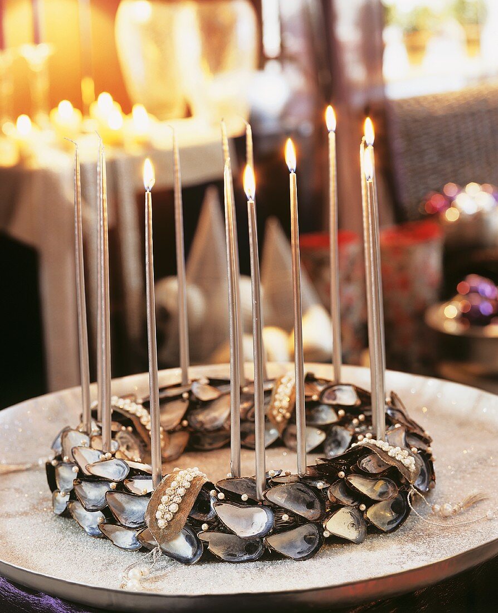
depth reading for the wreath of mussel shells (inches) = 39
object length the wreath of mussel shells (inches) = 13
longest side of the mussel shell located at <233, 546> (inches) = 2
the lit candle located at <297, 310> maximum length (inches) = 11
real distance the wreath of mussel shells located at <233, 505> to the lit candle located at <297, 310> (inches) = 7
